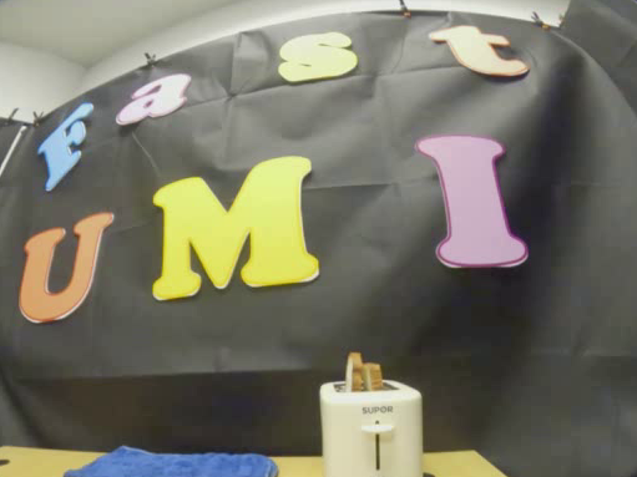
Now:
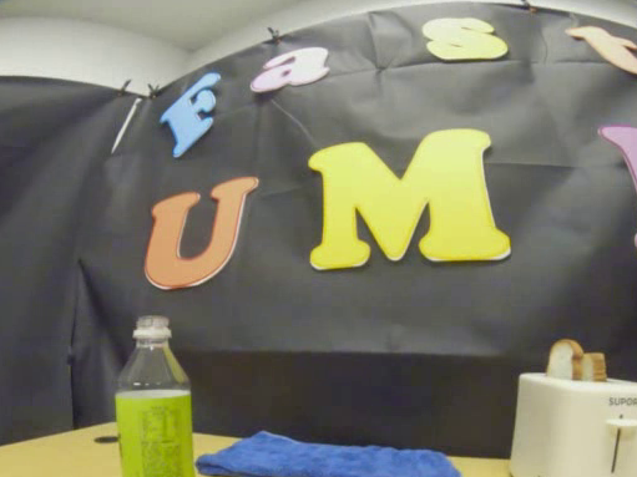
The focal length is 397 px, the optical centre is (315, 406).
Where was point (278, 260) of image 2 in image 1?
[127, 292]
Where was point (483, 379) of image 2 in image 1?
[304, 388]
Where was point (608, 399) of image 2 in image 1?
[362, 408]
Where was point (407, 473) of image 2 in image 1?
[223, 475]
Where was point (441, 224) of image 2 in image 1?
[260, 252]
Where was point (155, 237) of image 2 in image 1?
[27, 272]
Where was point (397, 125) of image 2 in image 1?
[232, 156]
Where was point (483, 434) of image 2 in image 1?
[309, 435]
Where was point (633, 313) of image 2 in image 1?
[430, 321]
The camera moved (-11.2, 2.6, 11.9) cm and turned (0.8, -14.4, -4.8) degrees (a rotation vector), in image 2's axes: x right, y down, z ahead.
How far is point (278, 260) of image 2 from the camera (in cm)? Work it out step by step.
Match in image 1: (127, 292)
Lens distortion: too large to triangulate
Depth by eye ≈ 70.4 cm
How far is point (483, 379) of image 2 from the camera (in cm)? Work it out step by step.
Match in image 1: (304, 388)
Lens distortion: too large to triangulate
Depth by eye ≈ 56.7 cm
